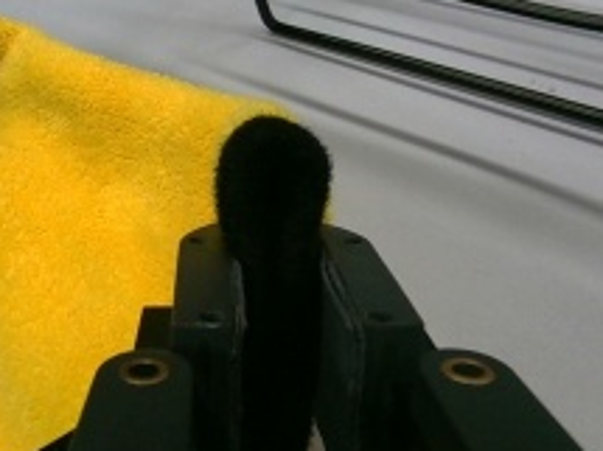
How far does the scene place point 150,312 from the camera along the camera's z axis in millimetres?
88

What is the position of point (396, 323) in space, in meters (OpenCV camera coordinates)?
(0.011, 0.012, 0.076)

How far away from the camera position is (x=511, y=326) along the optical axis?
0.148m

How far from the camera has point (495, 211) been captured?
0.544ft

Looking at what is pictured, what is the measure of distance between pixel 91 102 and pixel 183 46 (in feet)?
0.289

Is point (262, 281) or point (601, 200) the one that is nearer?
point (262, 281)

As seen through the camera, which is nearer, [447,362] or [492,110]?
[447,362]

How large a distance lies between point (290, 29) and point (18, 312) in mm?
135

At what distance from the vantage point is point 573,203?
0.534 feet

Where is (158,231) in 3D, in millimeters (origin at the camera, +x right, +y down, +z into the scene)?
(-37, 1, 156)

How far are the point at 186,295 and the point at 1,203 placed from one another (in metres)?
0.109

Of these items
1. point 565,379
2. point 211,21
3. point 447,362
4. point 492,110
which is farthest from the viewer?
point 211,21

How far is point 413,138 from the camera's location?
7.30 inches

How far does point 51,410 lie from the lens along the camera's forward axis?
14.2 cm

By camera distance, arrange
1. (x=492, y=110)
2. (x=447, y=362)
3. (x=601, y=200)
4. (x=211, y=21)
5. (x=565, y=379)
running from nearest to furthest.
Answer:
(x=447, y=362) < (x=565, y=379) < (x=601, y=200) < (x=492, y=110) < (x=211, y=21)

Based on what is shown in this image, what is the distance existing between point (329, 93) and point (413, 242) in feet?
0.210

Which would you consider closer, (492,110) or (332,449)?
(332,449)

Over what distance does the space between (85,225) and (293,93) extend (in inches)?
3.35

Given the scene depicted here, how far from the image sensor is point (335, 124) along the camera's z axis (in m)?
0.194

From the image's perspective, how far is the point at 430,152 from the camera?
0.594 feet

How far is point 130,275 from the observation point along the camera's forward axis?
155 millimetres

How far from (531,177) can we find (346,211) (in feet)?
0.159

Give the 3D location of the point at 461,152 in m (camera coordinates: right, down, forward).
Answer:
(0.044, -0.020, 0.179)
